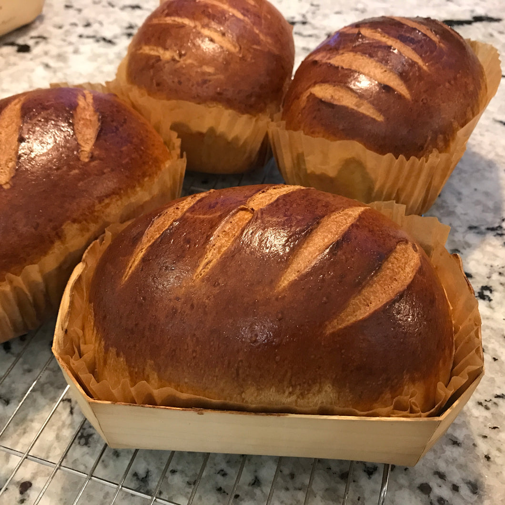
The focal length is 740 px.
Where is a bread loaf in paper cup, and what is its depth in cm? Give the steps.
Location: (271, 309)
Edges: (62, 303), (477, 312)
Size in the image = √((477 − 62)² + (312 − 303)²) = 415 px
Real size ≈ 17.0 cm
Depth = focal length × real size / size in the image = 740 × 17.0 / 415 = 30.3 cm
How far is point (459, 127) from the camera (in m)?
0.391
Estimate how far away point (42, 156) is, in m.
0.353
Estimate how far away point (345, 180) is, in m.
0.400
